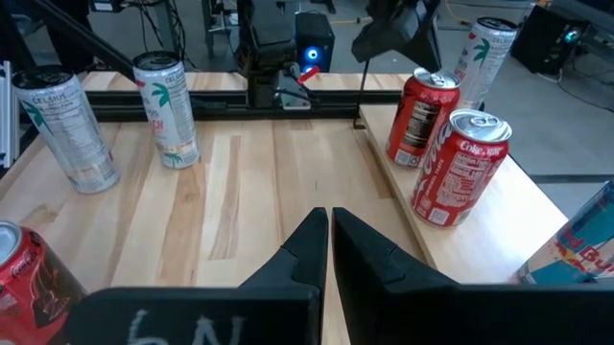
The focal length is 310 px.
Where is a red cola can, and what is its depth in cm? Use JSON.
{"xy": [432, 94], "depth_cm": 34.8}
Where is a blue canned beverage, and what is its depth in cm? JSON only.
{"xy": [574, 258], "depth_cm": 25.4}
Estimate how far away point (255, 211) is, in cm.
41.3
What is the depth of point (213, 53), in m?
2.540
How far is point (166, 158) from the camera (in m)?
0.444
